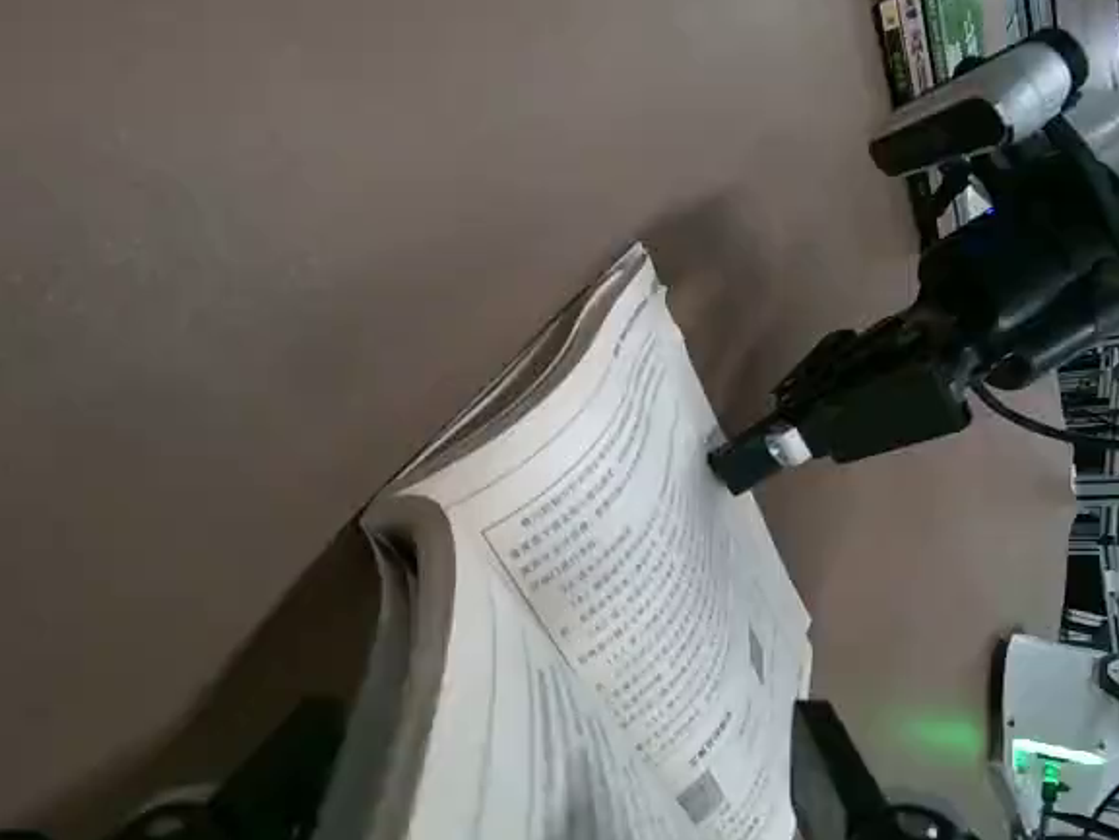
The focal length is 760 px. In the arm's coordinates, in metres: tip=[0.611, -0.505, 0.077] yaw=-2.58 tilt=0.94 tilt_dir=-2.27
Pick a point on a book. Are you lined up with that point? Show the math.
Book: at (569, 742)
Spot straight below the gripper: (506, 699)
Offset right in the image ≈ 0.021 m
Offset up in the image ≈ -0.013 m
Image right, in the arm's axes = (cos(yaw), sin(yaw)) = (cos(-2.58), sin(-2.58)) = (-0.846, -0.533)
Image up, in the arm's axes = (-sin(yaw), cos(yaw)) = (0.533, -0.846)
Move = offset right * image right + offset up * image up = 0.021 * (-0.846, -0.533) + (-0.013) * (0.533, -0.846) = (-0.025, 0.000) m
New position = tip + move = (0.611, -0.505) + (-0.025, 0.000) = (0.586, -0.505) m
Length of the move = sqrt((-0.025)^2 + 0.000^2) = 0.025 m
Lined up (within 0.02 m)? 0.025 >= 0.02, so no
